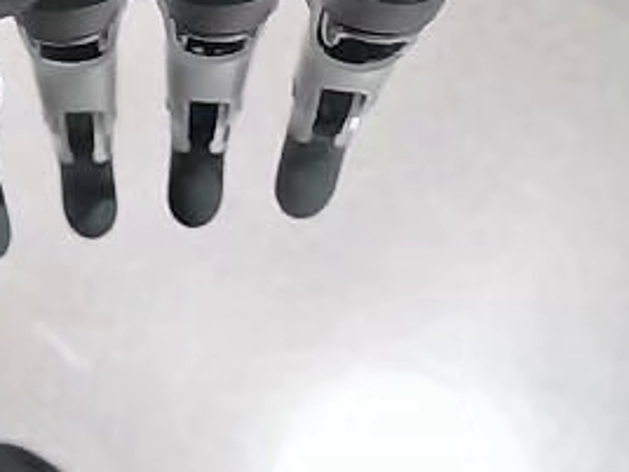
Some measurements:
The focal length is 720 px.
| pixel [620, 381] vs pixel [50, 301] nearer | Pixel [50, 301] |
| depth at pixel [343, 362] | 54.7 centimeters |
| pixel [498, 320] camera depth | 58.3 centimeters |
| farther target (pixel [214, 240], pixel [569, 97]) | Pixel [569, 97] |
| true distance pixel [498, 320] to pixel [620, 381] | 10.6 centimeters |
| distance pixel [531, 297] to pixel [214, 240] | 24.2 centimeters |
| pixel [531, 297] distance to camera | 59.3 centimeters |
